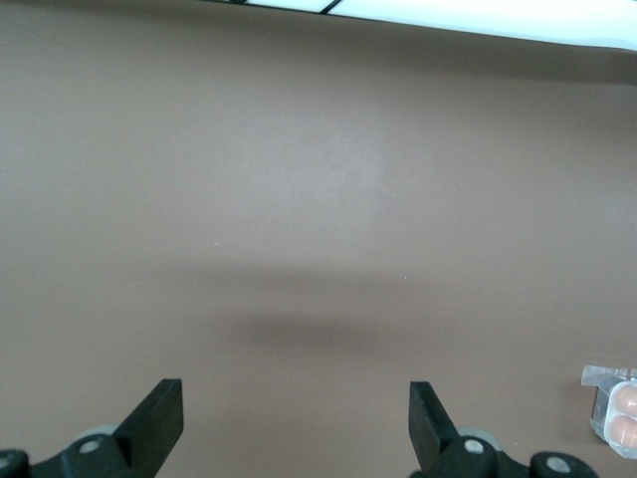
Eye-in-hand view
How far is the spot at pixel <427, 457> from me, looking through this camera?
4.8 inches

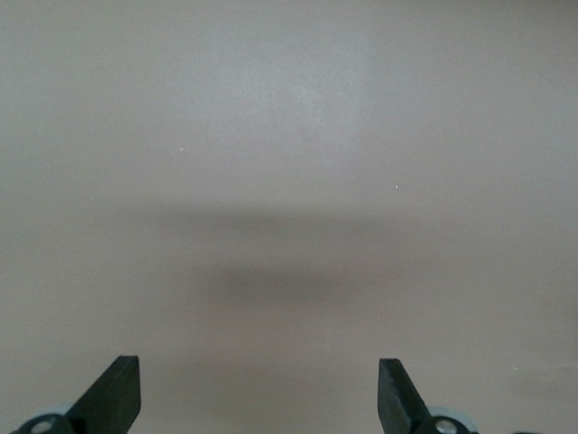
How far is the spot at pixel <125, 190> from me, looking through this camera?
20.1 inches

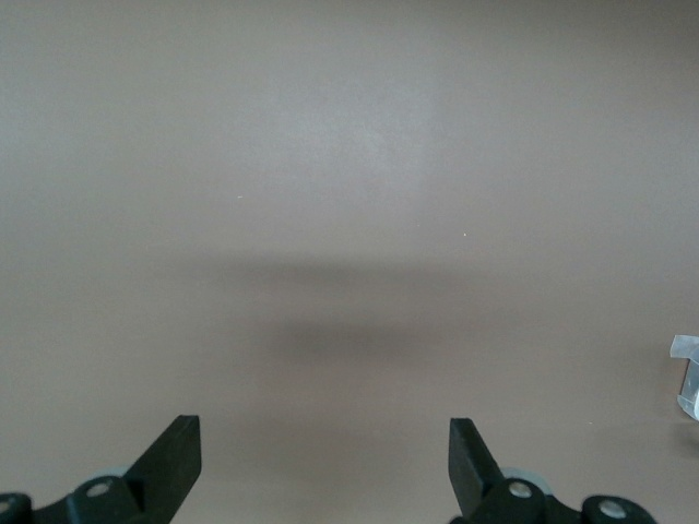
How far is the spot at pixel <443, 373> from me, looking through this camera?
21.5 inches

